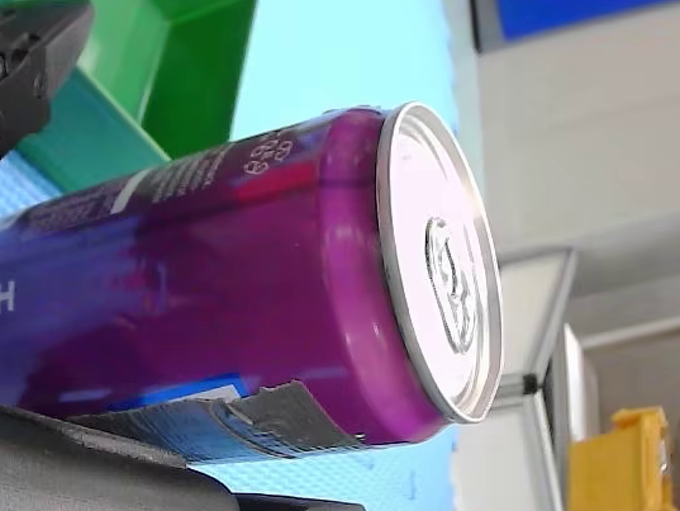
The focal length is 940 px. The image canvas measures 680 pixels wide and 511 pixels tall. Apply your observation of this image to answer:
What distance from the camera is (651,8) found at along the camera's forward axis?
1.620 m

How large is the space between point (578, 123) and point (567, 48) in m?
0.161

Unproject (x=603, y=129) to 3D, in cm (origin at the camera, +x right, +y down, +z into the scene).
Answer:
(47.3, -22.4, 158.7)

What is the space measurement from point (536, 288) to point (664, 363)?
28.1 cm

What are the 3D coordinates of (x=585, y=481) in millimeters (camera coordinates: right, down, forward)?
(372, 345, 1310)

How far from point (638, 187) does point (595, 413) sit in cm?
40.1

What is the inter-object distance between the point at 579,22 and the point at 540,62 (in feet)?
0.390

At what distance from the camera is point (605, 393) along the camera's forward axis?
5.018ft

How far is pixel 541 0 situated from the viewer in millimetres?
1717

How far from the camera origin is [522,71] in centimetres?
168.7

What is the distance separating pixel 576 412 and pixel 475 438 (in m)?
0.253

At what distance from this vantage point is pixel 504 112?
5.502 ft

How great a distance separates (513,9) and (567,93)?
226 mm

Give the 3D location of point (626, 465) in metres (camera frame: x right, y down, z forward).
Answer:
(0.429, 0.320, 1.284)

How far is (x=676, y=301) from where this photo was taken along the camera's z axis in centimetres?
158.0

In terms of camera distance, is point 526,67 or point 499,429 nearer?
point 499,429

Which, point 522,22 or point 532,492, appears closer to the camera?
point 532,492

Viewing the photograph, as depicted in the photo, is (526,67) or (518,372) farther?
(526,67)

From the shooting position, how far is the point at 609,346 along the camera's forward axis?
1.520m

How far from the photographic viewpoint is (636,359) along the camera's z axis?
152.5cm

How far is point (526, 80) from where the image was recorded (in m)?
1.679
